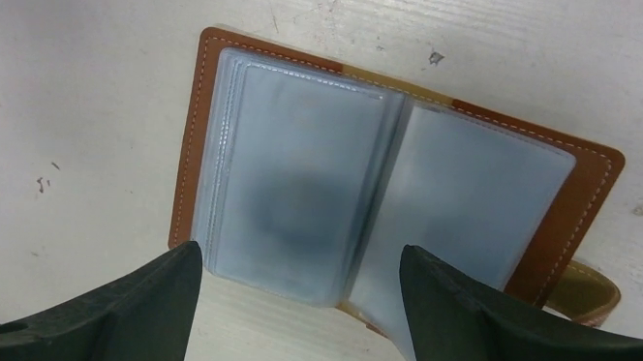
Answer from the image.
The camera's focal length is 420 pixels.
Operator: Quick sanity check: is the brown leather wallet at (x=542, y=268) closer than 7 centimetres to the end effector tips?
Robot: no
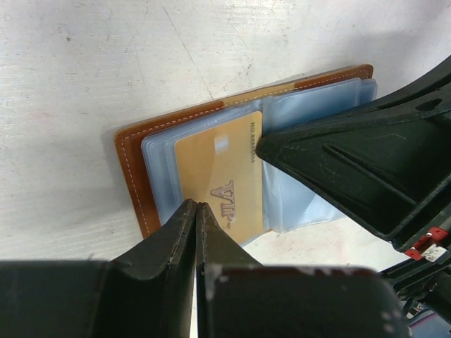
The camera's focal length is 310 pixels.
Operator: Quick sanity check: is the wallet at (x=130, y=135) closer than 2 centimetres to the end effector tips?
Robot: no
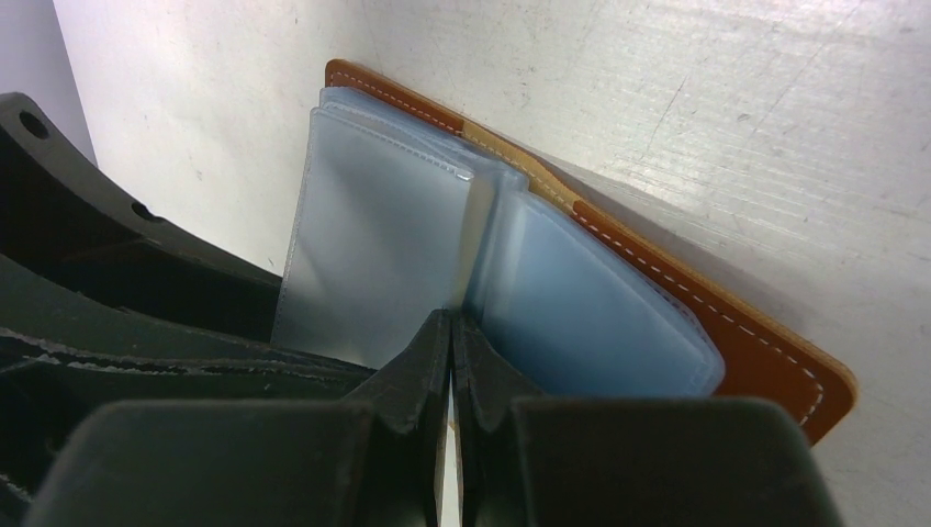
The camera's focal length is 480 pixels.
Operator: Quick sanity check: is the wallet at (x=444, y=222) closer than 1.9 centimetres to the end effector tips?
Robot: no
